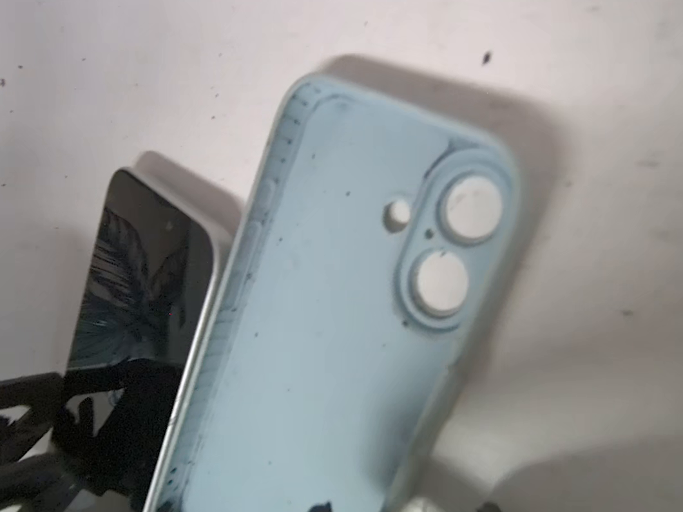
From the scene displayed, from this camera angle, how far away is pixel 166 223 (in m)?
0.153

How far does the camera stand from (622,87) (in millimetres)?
80

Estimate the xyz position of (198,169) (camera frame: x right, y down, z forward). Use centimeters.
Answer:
(-4.7, -2.7, 15.8)

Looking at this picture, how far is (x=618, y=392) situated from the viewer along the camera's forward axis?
7.8 cm

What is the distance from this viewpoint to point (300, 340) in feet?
0.420

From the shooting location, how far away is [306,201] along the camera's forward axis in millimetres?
129

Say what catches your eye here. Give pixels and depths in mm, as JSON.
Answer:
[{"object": "light blue phone case", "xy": [323, 333], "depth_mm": 123}]

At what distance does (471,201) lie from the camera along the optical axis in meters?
0.098

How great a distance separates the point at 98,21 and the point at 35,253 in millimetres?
103

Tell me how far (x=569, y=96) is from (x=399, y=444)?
85 millimetres

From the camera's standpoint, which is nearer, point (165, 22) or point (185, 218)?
point (185, 218)

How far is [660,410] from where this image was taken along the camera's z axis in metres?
0.073

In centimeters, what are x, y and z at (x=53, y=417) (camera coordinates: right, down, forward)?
(-11.6, 6.3, 19.6)

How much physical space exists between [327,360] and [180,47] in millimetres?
117

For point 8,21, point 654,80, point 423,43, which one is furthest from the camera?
point 8,21

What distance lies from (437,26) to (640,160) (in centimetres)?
5.6

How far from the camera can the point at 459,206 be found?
0.328ft

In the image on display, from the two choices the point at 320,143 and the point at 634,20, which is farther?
the point at 320,143
